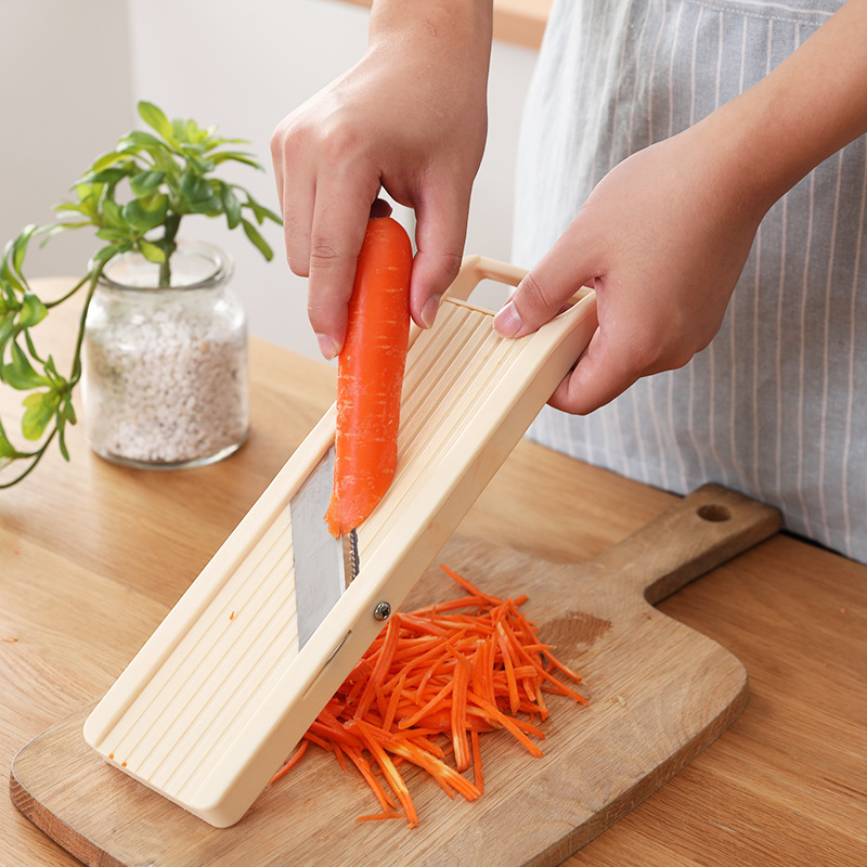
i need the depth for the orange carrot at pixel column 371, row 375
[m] around 0.642 m
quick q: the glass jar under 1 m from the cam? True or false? true
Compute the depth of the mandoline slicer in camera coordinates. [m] around 0.641 m
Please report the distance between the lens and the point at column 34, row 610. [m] around 0.711 m
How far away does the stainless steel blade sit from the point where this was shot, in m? around 0.642 m
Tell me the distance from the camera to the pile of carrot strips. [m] around 0.644 m
